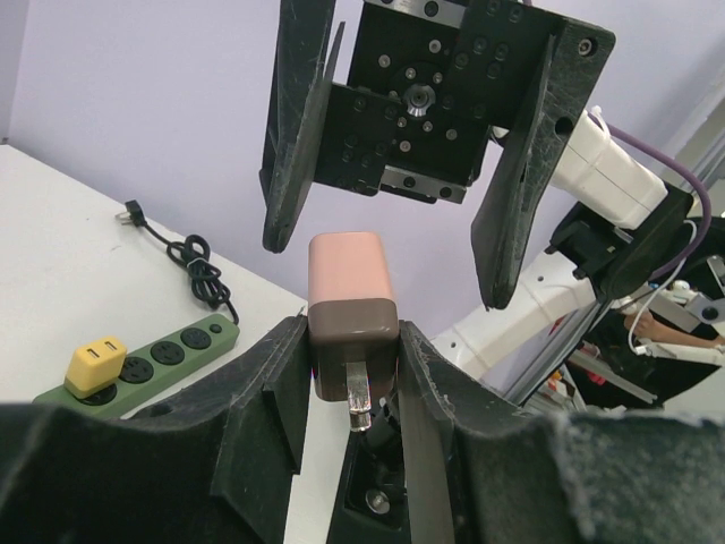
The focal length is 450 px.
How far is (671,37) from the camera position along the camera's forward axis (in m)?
0.66

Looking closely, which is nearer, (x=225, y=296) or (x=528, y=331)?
(x=528, y=331)

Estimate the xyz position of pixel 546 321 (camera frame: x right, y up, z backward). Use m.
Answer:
(0.190, -0.048, -0.469)

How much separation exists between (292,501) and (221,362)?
19.7 cm

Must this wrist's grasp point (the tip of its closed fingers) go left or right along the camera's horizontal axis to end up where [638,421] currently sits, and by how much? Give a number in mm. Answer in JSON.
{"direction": "right", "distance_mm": 25}

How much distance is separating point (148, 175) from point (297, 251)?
0.950 ft

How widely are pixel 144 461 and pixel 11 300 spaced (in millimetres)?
573

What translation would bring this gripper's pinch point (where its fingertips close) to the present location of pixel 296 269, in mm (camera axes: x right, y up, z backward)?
(-125, 29, -658)

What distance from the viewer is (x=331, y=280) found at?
0.14m

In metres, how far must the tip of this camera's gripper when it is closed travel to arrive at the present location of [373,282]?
0.02

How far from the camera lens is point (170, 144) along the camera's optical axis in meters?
0.75

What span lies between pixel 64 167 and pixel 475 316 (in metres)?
0.76

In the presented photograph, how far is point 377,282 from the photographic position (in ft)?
0.44

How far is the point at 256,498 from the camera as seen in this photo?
80 mm

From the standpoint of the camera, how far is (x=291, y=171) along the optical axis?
0.16 metres

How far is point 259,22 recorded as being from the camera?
2.162ft

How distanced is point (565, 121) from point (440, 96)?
57 mm

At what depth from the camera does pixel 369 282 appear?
0.14 m

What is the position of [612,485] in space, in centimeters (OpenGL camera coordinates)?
(1.7, -1.4, -3.0)

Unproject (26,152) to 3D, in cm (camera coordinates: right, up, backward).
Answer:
(-60.4, 21.9, -77.6)

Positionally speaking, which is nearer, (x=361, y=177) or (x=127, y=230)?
(x=361, y=177)

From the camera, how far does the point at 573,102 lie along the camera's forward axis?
180 mm

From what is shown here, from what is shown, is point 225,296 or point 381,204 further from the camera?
point 381,204

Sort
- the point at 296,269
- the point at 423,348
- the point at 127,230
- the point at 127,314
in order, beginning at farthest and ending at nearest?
the point at 296,269, the point at 127,230, the point at 127,314, the point at 423,348

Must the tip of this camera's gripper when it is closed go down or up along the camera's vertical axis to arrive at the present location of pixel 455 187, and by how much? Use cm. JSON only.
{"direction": "up", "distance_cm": 6.3}

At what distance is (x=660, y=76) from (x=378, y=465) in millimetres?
714

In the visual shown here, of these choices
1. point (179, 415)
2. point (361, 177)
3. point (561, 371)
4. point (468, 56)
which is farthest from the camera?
point (561, 371)
